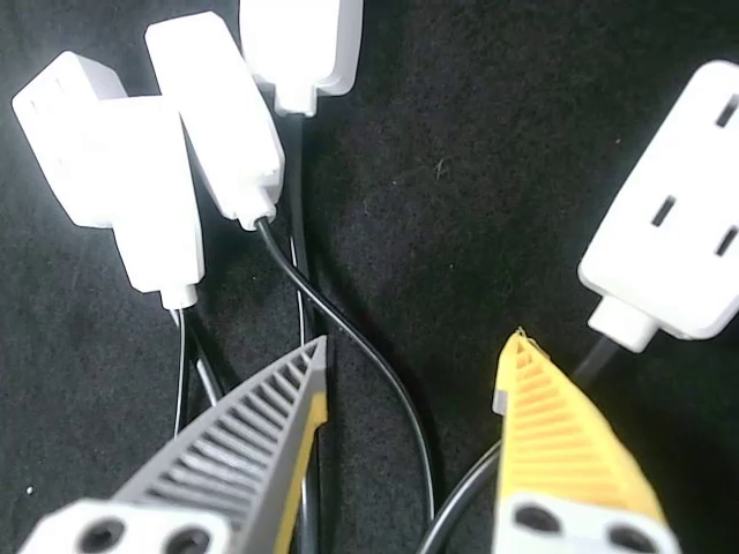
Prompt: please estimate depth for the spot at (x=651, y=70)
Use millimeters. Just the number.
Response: 125

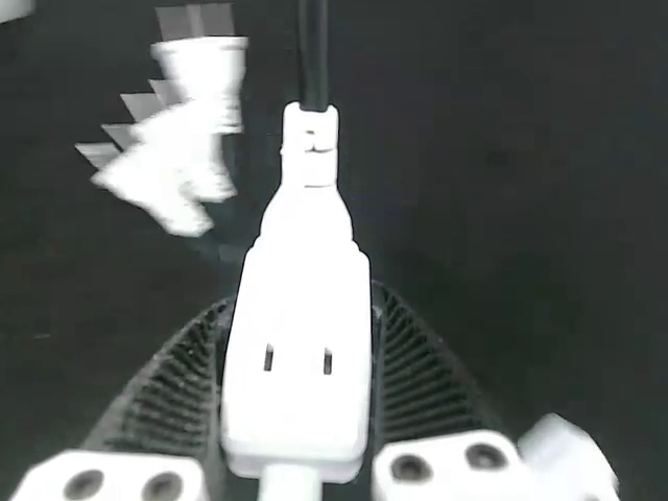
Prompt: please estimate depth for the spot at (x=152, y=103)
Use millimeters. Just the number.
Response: 205

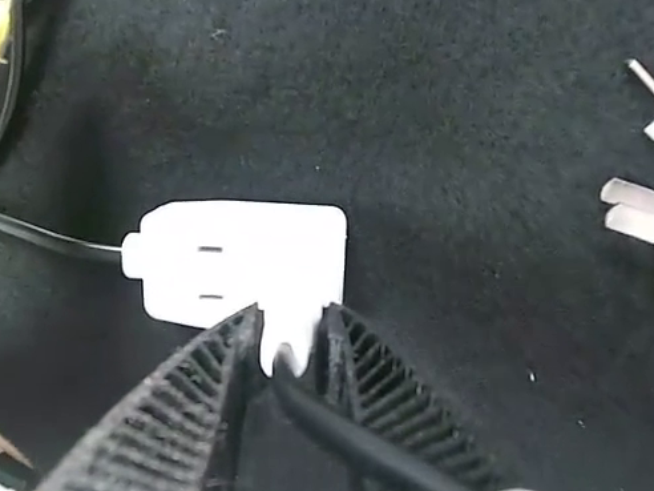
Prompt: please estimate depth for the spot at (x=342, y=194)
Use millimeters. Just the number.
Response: 156

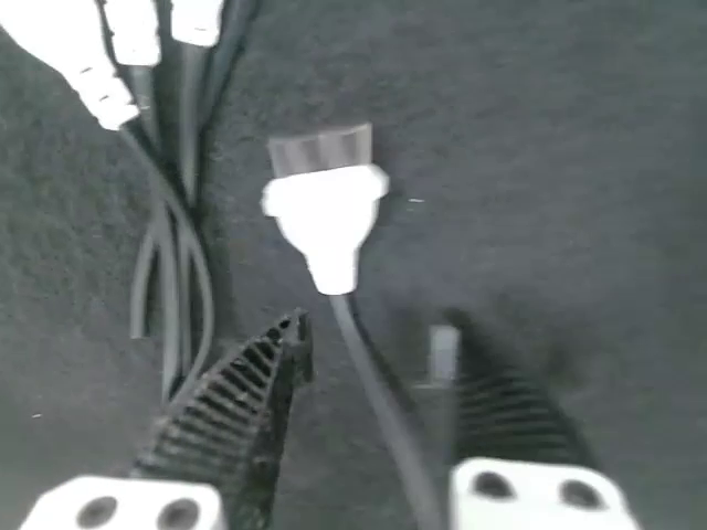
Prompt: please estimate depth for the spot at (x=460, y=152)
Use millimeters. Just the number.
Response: 136

